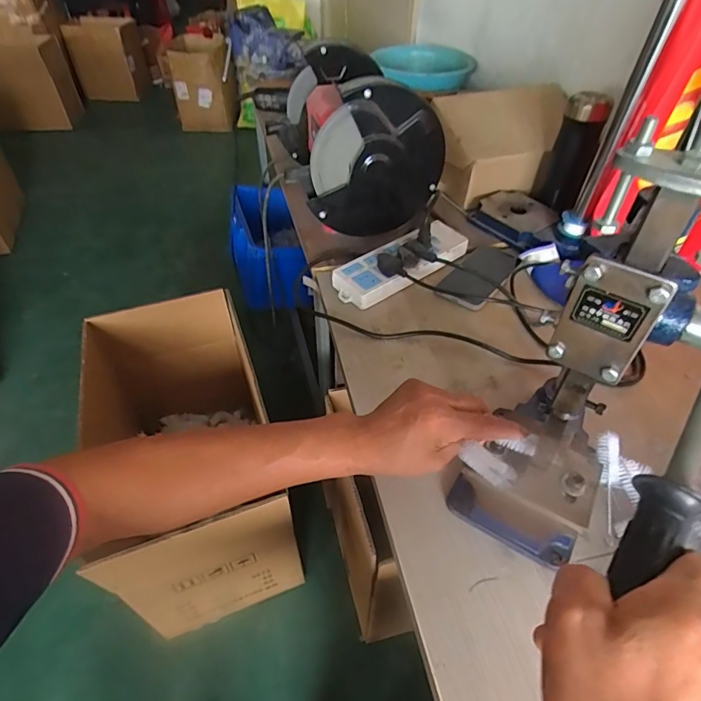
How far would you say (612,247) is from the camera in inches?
11.14

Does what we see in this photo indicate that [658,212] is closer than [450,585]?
Yes

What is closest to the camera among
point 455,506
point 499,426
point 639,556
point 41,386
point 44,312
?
point 639,556

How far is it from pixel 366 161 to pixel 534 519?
53.0cm

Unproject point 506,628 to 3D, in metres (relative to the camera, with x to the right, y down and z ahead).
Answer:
(0.130, 0.231, 0.378)

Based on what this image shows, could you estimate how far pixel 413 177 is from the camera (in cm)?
73.6

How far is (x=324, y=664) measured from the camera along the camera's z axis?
95.8cm

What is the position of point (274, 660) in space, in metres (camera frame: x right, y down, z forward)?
(-0.159, 0.651, 0.955)

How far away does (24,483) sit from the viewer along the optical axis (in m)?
0.312

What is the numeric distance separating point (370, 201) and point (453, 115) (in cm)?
30.8

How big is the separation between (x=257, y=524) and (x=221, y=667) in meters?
0.449

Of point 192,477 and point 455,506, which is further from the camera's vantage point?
point 455,506

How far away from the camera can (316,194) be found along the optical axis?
2.342 ft

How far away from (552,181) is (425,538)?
2.382ft

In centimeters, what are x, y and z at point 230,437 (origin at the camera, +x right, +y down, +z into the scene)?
(-10.3, 7.5, 39.0)

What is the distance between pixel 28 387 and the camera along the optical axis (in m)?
1.498

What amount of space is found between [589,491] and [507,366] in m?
0.200

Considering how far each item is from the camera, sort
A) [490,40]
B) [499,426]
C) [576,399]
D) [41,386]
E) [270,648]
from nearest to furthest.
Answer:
[576,399], [499,426], [270,648], [490,40], [41,386]

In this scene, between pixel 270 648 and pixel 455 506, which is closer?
pixel 455 506

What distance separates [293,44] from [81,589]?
1.706 meters

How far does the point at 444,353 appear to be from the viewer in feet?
1.971

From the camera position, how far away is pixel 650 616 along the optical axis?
19.8 centimetres

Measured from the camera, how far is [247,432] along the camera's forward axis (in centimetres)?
40.0
